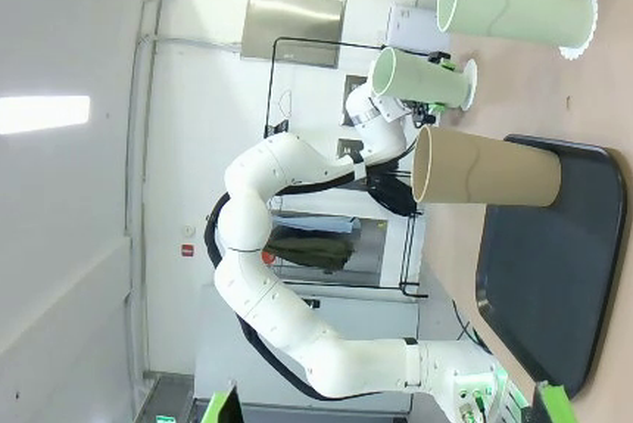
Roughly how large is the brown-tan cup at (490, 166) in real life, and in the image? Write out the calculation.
Actual span: about 16.8 cm
Opposite edges: (414, 164), (560, 168)
Span in the image = sqrt((560 - 414)^2 + (168 - 164)^2) = 146 px
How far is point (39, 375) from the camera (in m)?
2.58
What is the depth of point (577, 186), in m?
0.54
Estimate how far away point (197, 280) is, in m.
4.47
